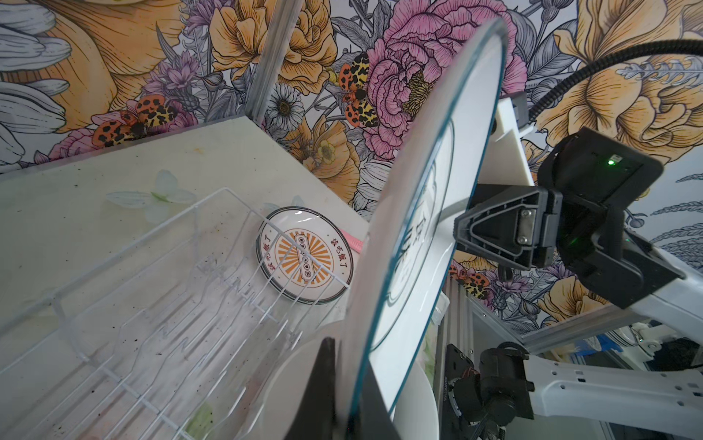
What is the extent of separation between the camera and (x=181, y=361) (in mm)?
306

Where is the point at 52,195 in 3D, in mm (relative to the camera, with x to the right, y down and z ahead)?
(-402, -21, 342)

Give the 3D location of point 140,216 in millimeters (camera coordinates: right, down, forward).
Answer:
(-314, 7, 384)

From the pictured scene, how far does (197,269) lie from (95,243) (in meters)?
0.127

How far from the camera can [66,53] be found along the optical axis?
318mm

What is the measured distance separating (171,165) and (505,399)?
67.9 cm

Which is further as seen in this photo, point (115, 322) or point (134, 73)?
point (134, 73)

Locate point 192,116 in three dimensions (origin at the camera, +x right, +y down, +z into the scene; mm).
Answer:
(-345, -205, 570)

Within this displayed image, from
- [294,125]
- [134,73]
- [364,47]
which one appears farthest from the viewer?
[294,125]

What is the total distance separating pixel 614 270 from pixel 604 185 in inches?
3.34

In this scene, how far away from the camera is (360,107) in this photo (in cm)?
62.1

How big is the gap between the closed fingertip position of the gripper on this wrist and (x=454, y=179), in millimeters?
124

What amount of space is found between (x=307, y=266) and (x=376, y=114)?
0.383m

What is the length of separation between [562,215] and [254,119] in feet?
2.394

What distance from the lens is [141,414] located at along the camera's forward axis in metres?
0.264

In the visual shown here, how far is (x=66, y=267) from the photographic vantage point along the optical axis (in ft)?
0.999

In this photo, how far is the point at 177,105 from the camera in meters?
0.515

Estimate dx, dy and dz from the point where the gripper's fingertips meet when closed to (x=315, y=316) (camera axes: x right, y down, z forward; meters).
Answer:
(-0.047, 0.118, 0.334)

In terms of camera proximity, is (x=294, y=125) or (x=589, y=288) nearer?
(x=589, y=288)

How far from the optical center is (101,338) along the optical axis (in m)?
0.283

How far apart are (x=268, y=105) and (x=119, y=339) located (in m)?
0.611

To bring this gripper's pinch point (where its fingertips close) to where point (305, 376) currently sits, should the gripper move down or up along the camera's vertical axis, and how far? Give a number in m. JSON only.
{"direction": "down", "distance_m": 0.145}

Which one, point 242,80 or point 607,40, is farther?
point 242,80

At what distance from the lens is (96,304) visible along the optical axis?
0.298 metres

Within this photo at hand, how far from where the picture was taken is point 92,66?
13.78 inches

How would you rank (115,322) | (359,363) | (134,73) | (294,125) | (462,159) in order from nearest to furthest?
(359,363)
(462,159)
(115,322)
(134,73)
(294,125)

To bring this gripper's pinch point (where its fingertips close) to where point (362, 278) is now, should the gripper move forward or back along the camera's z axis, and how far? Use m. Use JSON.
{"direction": "back", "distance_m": 0.026}
